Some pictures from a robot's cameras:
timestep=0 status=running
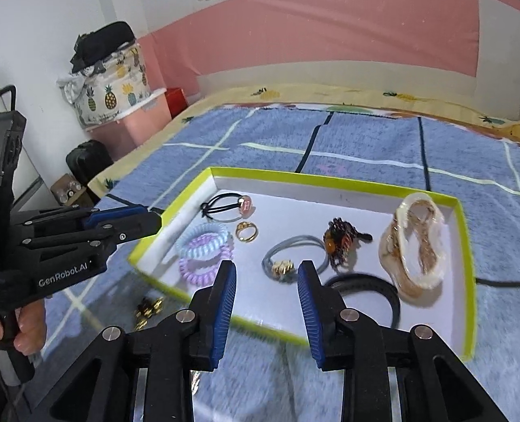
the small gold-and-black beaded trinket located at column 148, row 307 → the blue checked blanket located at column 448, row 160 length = 15.5 inches
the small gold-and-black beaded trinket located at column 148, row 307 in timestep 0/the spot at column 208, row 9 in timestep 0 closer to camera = The small gold-and-black beaded trinket located at column 148, row 307 in timestep 0
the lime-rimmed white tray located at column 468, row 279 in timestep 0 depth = 5.1 inches
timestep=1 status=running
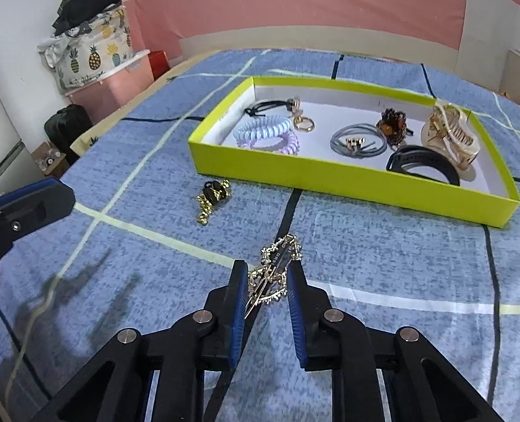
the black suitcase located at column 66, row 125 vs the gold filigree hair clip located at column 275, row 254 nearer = The gold filigree hair clip
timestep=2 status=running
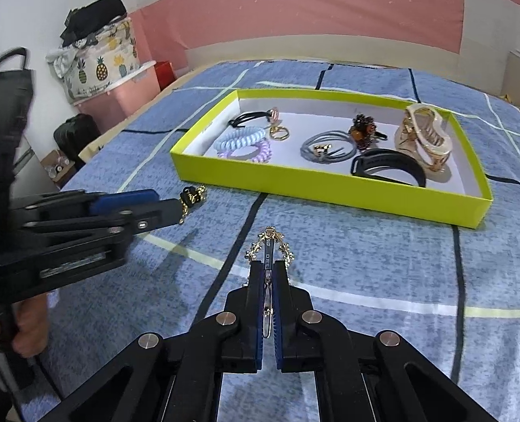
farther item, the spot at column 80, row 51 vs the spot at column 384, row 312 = The spot at column 80, row 51
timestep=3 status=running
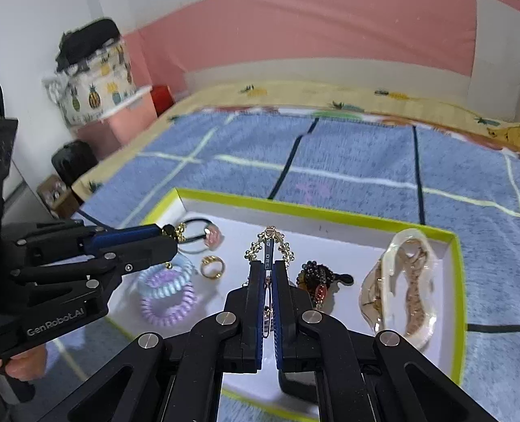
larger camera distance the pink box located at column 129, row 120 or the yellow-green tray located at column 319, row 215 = The pink box
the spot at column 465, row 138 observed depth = 10.8 inches
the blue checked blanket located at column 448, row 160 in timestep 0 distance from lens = 10.4 inches
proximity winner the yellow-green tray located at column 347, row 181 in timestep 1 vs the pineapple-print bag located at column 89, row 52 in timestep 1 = The yellow-green tray
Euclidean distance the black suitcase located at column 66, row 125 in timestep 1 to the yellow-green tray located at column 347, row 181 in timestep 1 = 58.0 inches
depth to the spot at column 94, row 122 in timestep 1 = 46.8 inches
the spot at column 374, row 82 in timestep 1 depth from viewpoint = 12.1 inches
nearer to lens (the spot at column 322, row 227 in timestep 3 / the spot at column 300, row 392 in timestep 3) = The spot at column 300, row 392 in timestep 3
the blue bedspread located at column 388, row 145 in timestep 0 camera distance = 12.0 inches
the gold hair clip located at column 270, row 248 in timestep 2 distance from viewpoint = 5.3 inches
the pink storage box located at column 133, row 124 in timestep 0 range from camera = 46.7 inches
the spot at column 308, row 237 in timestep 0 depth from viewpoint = 8.8 inches
